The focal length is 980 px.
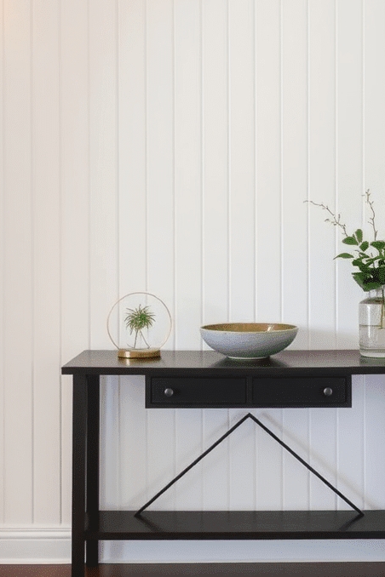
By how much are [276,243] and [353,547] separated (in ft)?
3.90

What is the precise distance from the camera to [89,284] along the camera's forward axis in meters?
3.70

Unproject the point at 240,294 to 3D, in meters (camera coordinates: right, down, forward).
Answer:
(0.18, 0.02, 3.67)

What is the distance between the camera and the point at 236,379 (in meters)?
3.30

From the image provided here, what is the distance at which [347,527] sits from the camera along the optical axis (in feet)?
11.1

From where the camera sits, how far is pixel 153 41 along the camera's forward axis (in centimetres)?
363

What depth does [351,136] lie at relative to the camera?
361 centimetres

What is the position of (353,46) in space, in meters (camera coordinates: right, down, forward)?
(0.60, -0.90, 3.59)

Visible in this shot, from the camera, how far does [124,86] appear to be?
12.0ft

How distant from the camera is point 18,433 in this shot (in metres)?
3.75

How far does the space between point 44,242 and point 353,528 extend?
60.3 inches

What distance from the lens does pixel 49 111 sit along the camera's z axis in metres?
3.67

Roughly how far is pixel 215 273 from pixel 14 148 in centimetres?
89

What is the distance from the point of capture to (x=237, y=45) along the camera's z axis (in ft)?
11.9

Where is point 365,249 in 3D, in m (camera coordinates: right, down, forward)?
(0.62, -0.14, 3.46)

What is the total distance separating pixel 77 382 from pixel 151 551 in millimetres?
825

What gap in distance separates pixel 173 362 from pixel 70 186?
808 mm

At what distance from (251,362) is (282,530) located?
593 millimetres
